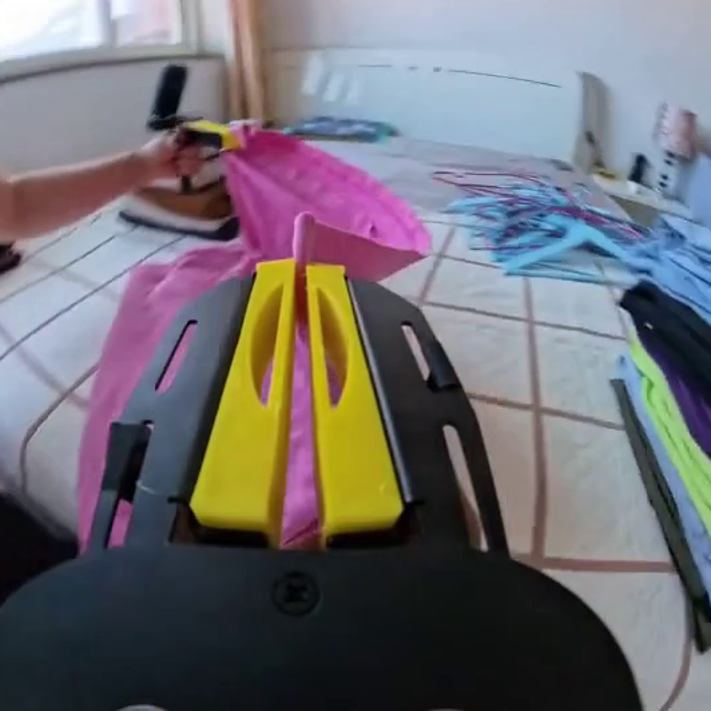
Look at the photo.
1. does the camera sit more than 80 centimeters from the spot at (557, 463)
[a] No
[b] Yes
a
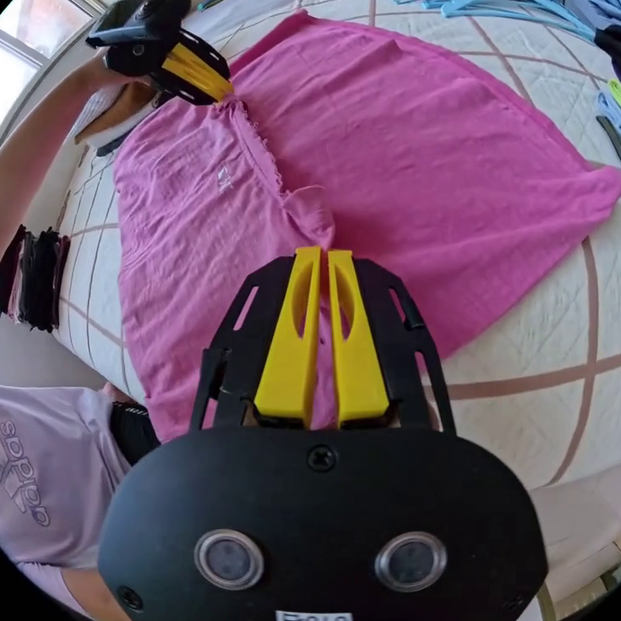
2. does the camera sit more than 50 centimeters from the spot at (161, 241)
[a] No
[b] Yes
a
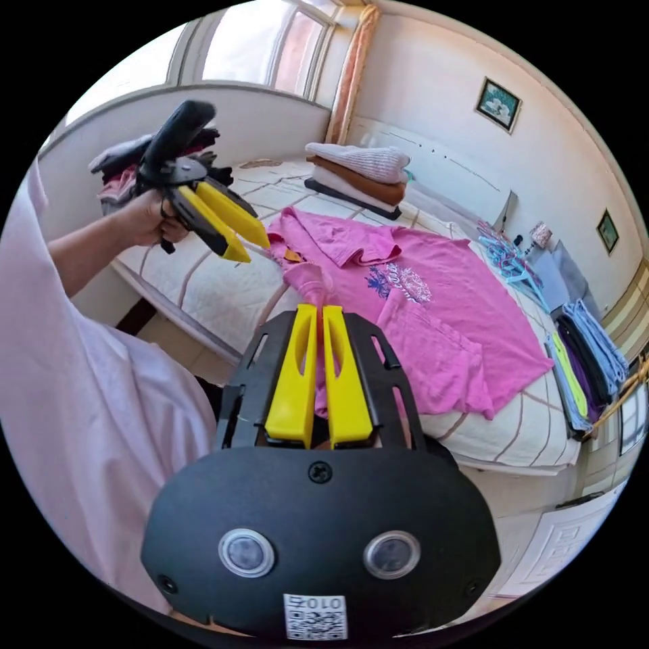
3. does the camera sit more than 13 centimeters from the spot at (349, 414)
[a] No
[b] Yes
a
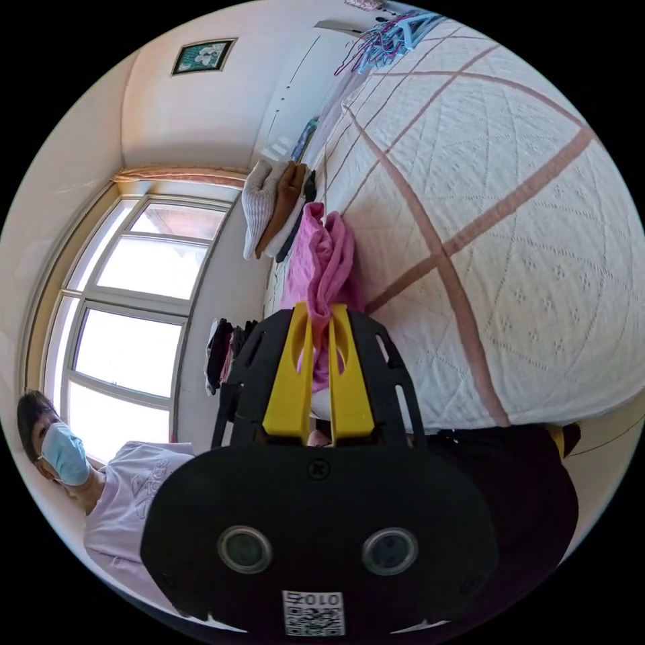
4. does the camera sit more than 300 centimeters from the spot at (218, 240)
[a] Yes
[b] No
b
